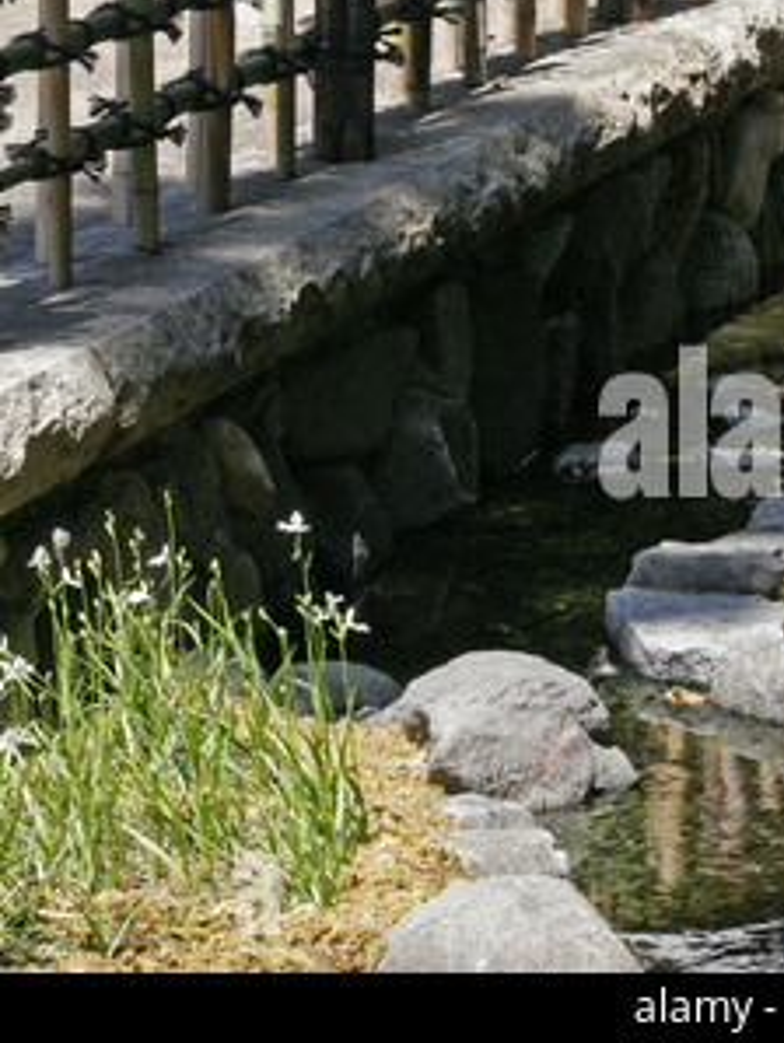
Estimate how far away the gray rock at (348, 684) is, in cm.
904.6
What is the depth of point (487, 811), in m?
7.966
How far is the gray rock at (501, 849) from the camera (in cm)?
758.4
